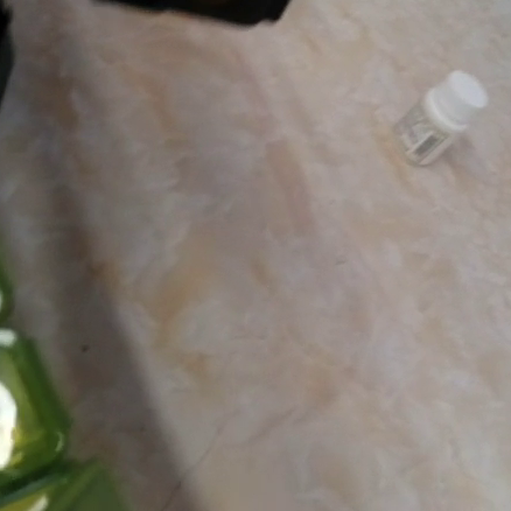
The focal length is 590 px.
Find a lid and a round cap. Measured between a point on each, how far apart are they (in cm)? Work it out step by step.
Lid: pixel (8, 418), depth ≈ 10.0 cm
Round cap: pixel (459, 97), depth ≈ 33.6 cm
Difference across the image ≈ 17.9 cm
Depth difference = 33.6 - 10.0 = 23.6 cm
Total distance = sqrt(difference across the image^2 + depth difference^2) = sqrt(17.9^2 + 23.6^2) = 29.6 cm
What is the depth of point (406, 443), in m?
0.277
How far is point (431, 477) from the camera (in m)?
0.274
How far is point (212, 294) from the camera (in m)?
0.265
